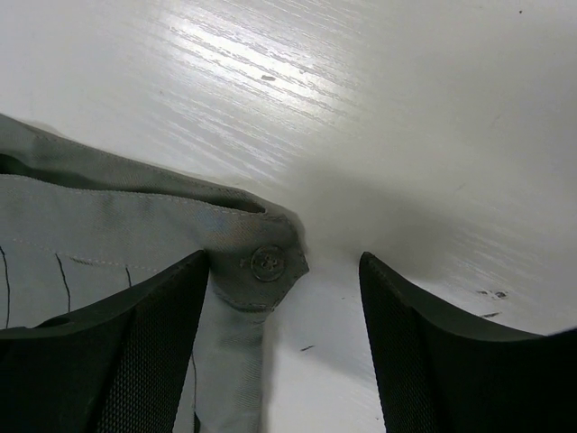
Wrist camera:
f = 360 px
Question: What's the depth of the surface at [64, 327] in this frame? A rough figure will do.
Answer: ~7 centimeters

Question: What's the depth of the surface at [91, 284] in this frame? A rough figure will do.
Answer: ~18 centimeters

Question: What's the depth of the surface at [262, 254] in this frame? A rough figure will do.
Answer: ~15 centimeters

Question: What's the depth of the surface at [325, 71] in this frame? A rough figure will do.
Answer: ~13 centimeters

